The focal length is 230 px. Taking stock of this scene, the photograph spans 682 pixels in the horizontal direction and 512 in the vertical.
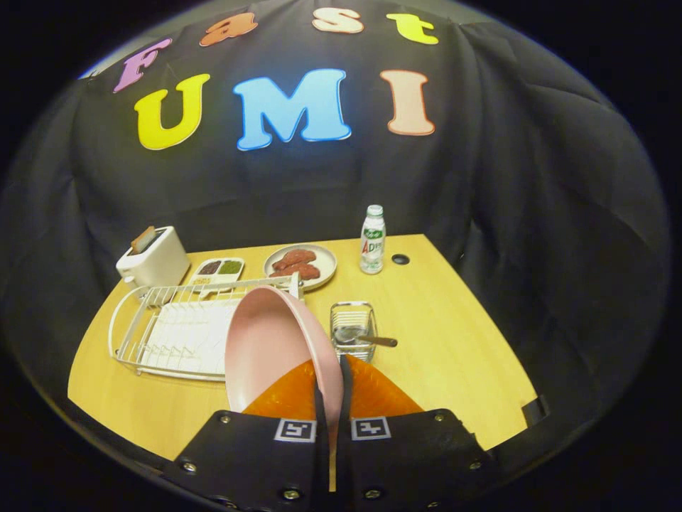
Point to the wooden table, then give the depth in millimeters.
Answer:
(441,334), 415 millimeters

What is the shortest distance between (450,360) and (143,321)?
74.0 centimetres

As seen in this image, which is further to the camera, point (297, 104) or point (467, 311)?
point (297, 104)

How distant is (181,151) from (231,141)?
18.7cm

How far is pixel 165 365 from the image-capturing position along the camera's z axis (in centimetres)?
32.7

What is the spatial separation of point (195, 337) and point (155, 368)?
0.438ft

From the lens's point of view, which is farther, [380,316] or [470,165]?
[470,165]

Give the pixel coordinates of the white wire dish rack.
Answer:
(158, 334)

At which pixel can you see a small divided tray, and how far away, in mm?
(217, 269), 622 mm

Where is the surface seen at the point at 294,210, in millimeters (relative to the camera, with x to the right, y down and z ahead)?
(-149, -168, 730)

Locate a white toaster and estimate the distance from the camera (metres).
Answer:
[153, 257], 0.471 metres

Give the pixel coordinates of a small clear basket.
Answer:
(353, 329)

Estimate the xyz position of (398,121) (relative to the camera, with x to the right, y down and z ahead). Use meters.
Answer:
(0.183, -0.480, 0.595)

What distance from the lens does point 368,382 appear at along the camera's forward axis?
0.098m

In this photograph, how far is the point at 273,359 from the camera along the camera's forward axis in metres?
0.195

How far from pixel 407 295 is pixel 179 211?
797 mm

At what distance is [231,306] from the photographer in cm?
49.4

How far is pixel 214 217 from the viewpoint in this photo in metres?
0.707

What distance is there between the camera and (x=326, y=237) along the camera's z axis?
797 mm

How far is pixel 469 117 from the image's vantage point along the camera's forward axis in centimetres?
59.1

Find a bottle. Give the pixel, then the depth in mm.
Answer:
[372,239], 548 mm

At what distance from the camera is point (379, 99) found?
0.547 meters

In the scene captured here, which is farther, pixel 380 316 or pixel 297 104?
pixel 297 104
